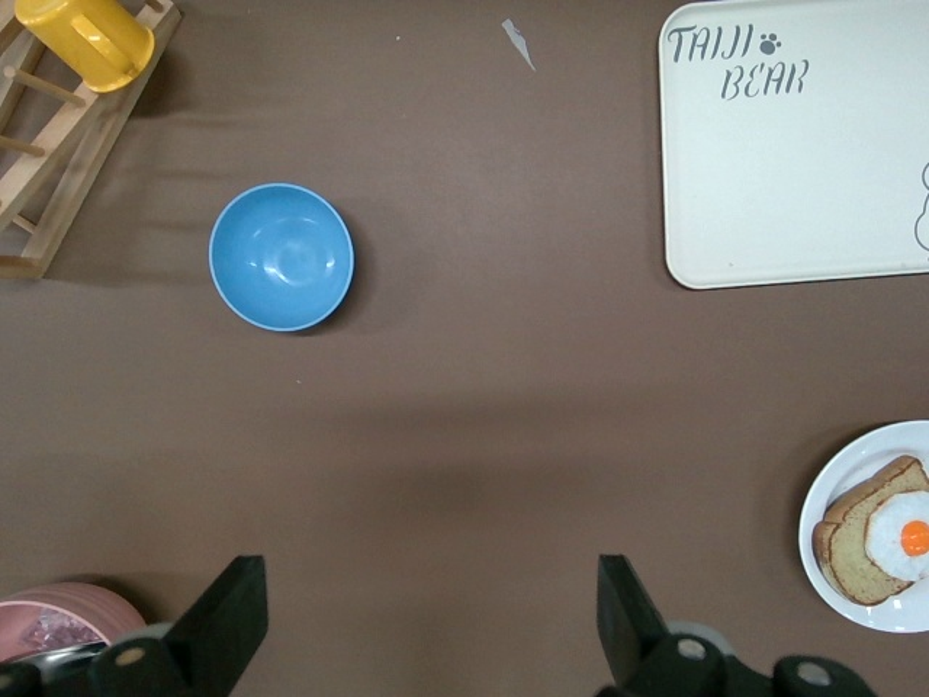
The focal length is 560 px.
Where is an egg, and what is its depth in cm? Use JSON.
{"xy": [897, 526], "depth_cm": 54.9}
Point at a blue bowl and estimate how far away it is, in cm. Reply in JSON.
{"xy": [282, 254], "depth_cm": 55.8}
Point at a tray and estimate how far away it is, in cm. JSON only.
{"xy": [794, 127], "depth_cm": 53.9}
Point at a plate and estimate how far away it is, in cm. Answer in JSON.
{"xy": [902, 613], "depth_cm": 56.7}
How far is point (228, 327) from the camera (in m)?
0.576
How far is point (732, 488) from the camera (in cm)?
58.4
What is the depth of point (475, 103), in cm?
54.4
